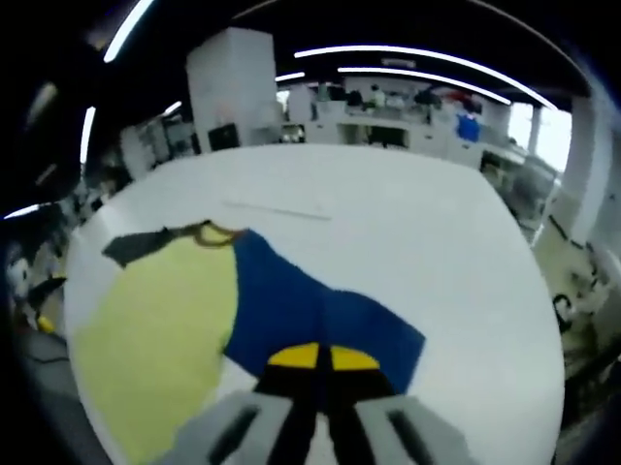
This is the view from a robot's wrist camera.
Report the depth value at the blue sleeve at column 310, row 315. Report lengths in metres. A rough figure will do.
0.22 metres

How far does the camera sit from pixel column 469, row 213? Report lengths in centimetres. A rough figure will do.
37 centimetres

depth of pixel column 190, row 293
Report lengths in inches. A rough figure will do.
10 inches

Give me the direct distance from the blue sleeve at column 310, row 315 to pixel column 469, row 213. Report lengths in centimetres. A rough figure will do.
41 centimetres

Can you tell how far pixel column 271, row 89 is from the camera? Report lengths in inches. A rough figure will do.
97 inches

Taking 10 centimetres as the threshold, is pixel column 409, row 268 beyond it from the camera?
Yes

